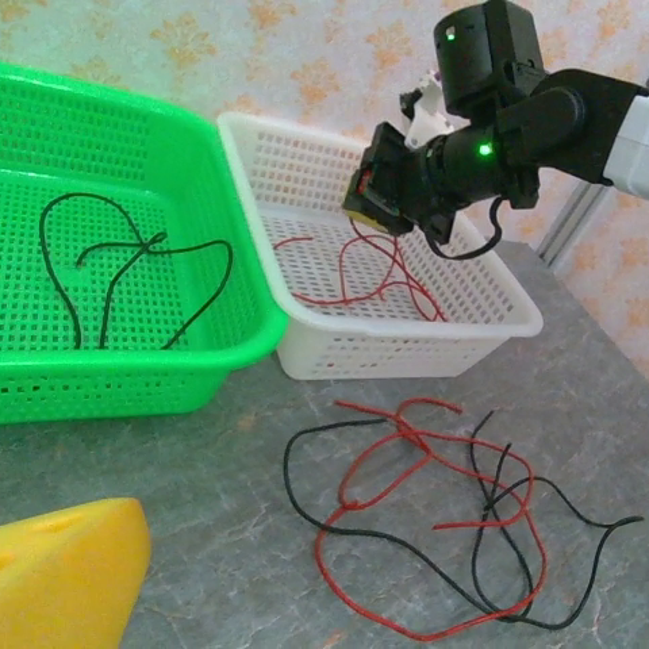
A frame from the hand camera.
Which half of the photo could you skip when looking for the green perforated plastic basket at <99, 386>, left or right? right
Which side edge of the image, right or left, would the green perforated plastic basket at <99, 386> reach if pushed sideways along the longest route out? right
